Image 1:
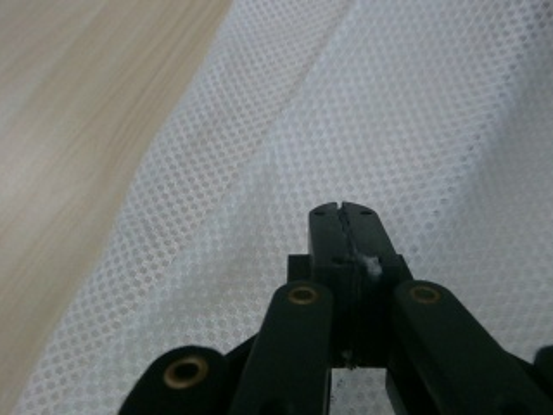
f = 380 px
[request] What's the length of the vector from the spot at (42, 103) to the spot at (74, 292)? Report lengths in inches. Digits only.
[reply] 4.0
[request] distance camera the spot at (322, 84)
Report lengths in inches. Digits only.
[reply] 6.5
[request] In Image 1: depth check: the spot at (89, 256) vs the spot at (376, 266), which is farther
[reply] spot at (89, 256)
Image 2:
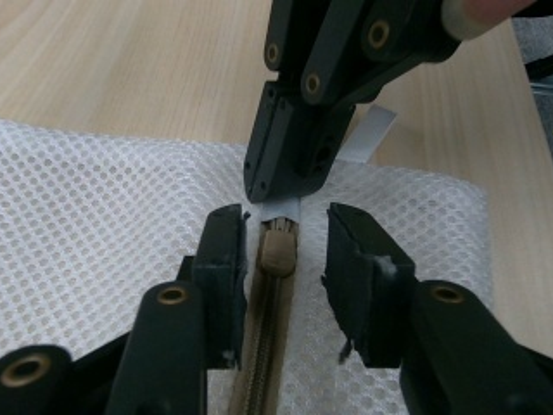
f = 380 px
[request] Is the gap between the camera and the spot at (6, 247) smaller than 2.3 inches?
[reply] no
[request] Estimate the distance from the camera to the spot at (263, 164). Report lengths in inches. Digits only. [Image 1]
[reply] 6.3
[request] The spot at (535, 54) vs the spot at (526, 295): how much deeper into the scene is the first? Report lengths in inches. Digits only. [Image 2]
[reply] 43.6
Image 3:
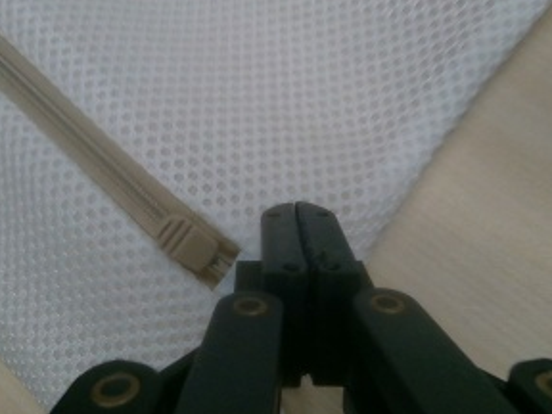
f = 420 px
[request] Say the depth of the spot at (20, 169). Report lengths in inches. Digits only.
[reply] 5.3
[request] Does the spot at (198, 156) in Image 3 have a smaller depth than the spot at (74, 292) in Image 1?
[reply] yes
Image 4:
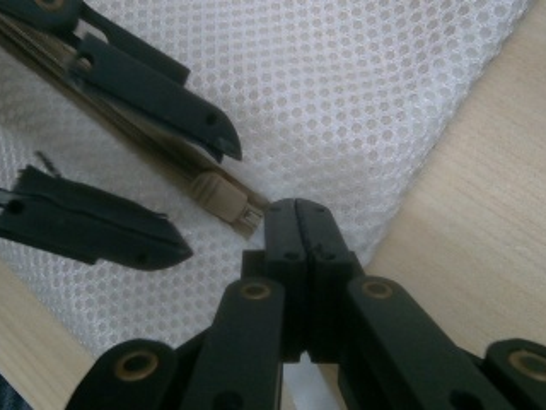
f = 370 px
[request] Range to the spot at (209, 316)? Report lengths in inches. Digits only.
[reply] 4.4
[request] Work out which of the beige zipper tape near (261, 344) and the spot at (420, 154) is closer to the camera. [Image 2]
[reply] beige zipper tape near (261, 344)
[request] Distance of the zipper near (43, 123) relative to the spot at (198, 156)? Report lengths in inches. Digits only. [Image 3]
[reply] 2.2
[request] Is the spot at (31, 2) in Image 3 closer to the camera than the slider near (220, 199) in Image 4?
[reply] no
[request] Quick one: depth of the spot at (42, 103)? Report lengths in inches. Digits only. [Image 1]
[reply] 7.8
